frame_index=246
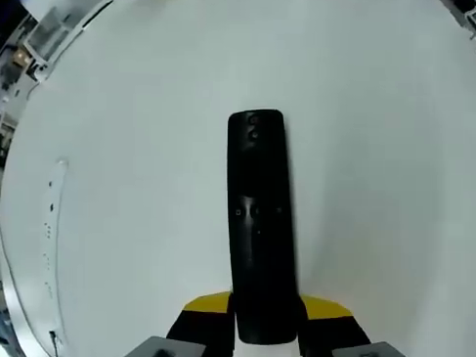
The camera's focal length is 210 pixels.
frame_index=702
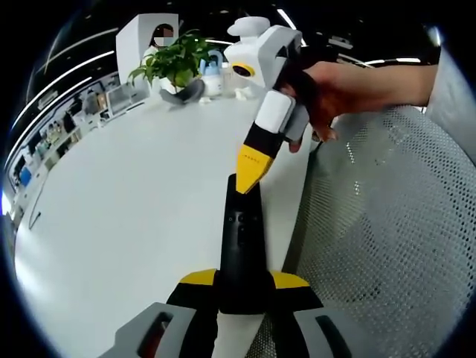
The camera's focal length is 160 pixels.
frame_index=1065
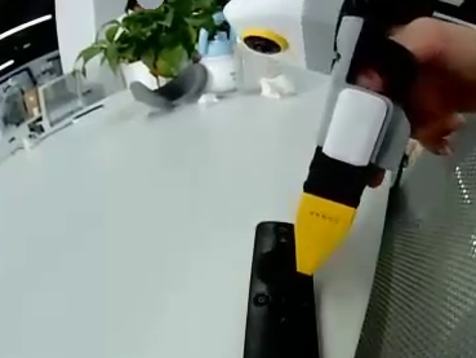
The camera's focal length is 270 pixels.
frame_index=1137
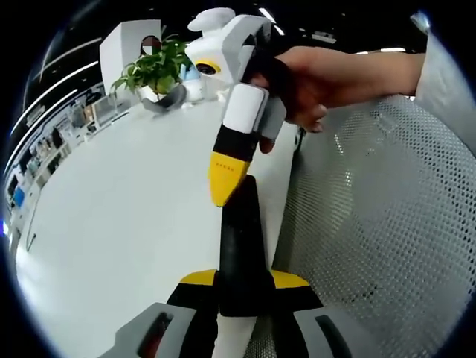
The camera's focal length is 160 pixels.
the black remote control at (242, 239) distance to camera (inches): 4.8
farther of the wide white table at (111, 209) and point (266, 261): wide white table at (111, 209)
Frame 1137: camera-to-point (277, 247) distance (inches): 5.7
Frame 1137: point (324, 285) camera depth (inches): 4.3
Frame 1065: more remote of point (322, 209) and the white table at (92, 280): white table at (92, 280)
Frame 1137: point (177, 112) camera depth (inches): 17.4
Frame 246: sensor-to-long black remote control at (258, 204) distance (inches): 4.4
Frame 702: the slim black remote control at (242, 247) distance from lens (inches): 5.0
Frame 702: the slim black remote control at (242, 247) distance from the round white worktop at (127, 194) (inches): 7.6
